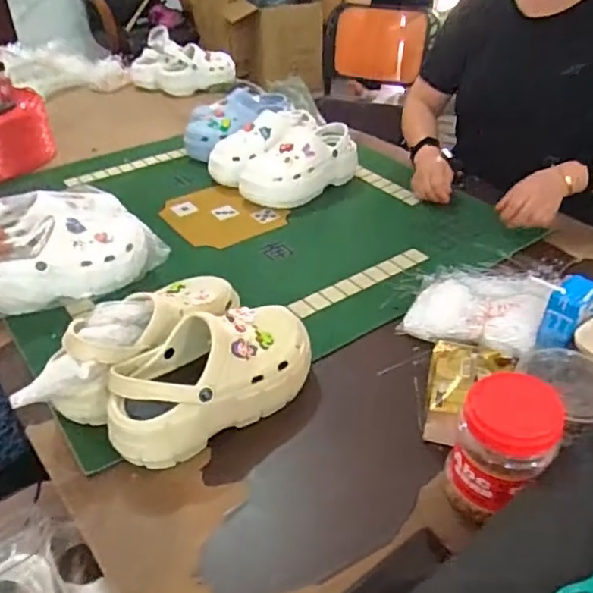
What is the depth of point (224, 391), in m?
0.642
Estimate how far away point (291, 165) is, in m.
1.117
